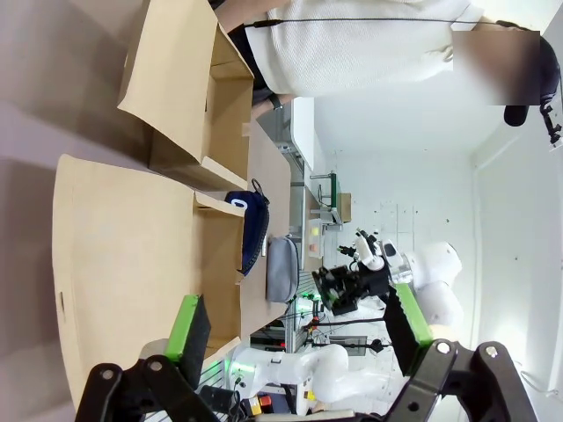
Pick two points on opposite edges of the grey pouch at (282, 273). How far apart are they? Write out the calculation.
True span ≈ 20.9 cm
Edge pixels: (282, 236), (282, 301)
Span in pixels = 301 − 236 = 65 px
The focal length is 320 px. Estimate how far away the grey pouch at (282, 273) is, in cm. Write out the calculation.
Distance from the camera = focal length × true span ÷ span in pixels = 320 × 20.9 ÷ 65 = 102.9 cm
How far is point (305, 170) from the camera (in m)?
2.12
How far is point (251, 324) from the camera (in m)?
0.84
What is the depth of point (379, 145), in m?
3.37
